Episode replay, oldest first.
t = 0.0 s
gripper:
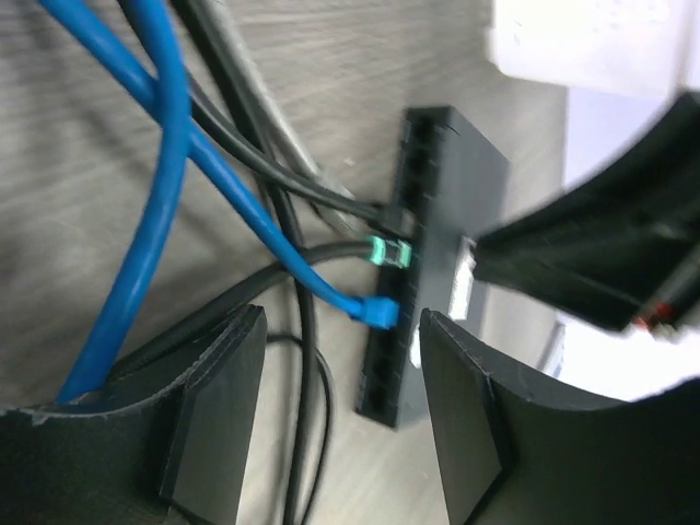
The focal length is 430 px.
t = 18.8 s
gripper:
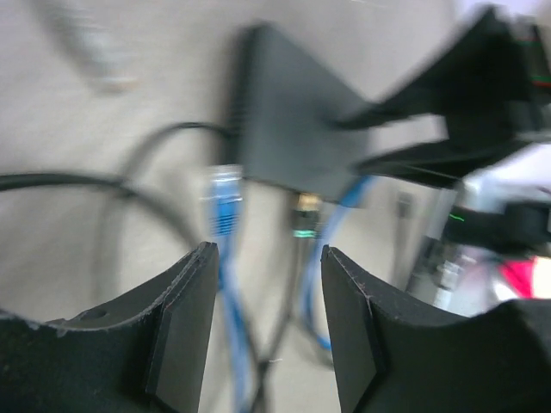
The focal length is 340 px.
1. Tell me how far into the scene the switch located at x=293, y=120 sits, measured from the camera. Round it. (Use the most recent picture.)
24 centimeters
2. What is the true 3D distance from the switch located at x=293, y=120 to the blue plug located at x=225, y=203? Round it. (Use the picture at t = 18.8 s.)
8 centimeters
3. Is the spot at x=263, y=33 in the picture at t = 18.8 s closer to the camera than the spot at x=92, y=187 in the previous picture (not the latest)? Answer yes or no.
No
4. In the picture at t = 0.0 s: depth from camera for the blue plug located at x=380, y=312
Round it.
19 centimeters
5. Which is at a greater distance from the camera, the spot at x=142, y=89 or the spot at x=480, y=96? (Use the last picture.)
The spot at x=480, y=96
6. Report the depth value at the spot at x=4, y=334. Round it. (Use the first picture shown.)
10 centimeters
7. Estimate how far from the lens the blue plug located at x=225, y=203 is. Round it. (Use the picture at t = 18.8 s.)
21 centimeters
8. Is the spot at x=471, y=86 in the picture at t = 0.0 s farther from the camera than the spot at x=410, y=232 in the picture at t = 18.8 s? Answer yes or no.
No
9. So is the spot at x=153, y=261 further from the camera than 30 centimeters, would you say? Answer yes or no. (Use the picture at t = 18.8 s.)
No
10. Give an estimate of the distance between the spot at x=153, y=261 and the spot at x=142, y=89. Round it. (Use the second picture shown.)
10 centimeters
